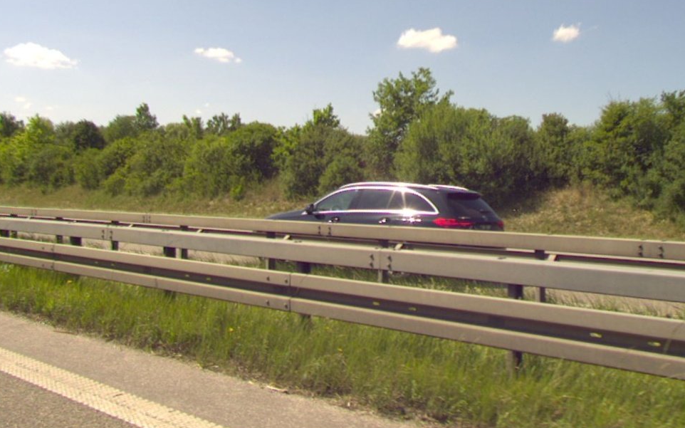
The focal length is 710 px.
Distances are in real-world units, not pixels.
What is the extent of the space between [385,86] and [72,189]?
3690 centimetres

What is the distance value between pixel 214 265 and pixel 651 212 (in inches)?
958

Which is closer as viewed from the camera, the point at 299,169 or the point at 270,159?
the point at 299,169

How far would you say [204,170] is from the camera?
53.6 meters

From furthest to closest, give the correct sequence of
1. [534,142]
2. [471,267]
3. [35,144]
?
[35,144], [534,142], [471,267]

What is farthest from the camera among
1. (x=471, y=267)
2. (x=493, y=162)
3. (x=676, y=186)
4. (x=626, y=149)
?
(x=493, y=162)

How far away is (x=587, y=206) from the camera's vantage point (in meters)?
32.3

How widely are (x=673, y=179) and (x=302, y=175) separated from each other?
872 inches

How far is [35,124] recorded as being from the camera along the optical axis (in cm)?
7678

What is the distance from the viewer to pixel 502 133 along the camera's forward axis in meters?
36.6

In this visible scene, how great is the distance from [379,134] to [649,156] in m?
15.9

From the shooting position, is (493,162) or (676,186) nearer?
(676,186)

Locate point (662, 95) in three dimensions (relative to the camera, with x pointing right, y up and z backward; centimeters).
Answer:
(1464, 528, -3170)

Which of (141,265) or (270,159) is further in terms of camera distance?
(270,159)

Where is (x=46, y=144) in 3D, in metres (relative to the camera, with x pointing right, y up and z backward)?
(-31.93, 7.42, -77.65)

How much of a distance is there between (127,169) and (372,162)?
27593 millimetres

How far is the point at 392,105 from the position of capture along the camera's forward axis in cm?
4213

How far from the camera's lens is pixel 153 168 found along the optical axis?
59080 mm

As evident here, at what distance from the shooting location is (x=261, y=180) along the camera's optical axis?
50166mm

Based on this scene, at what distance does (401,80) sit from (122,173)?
28.6 meters

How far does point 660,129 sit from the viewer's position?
3113 centimetres

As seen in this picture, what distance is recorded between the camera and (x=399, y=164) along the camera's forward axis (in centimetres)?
3805

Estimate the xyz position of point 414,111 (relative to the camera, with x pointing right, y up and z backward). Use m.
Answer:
(4.27, 5.92, -41.83)
